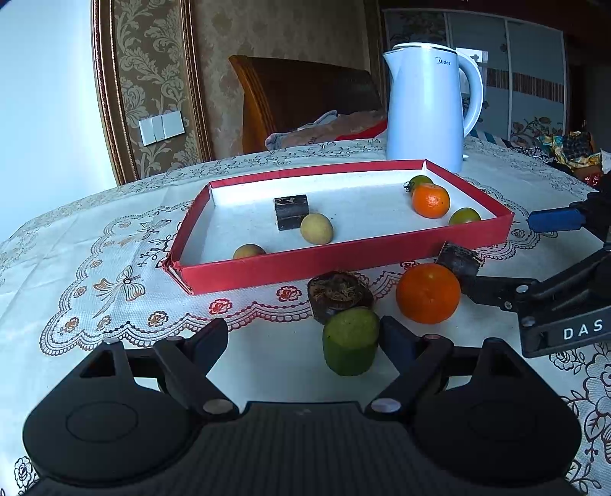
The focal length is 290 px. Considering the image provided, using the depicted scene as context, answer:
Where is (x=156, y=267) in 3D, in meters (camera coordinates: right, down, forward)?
(-0.143, 0.013, 0.255)

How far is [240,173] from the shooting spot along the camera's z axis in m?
0.487

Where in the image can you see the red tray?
(344,263)

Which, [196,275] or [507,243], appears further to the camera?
[507,243]

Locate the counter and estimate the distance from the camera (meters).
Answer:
[267, 355], 0.167 meters

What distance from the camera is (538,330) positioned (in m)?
0.088

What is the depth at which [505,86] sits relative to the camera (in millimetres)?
2273

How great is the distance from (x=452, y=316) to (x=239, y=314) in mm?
151

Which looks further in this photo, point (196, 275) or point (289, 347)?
point (196, 275)

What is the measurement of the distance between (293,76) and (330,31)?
819 millimetres

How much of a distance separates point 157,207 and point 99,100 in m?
0.574

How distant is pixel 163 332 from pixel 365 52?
293.8 centimetres

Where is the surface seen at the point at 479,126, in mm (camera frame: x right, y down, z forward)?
(2145, -1552, 2748)

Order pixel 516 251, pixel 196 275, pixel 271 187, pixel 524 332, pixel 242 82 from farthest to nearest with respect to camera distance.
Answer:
pixel 242 82
pixel 271 187
pixel 516 251
pixel 196 275
pixel 524 332

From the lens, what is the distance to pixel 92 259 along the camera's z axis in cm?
28.3

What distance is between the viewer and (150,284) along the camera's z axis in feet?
0.763

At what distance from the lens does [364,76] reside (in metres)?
2.173

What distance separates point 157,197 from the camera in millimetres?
438

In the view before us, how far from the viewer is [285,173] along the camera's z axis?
365 millimetres
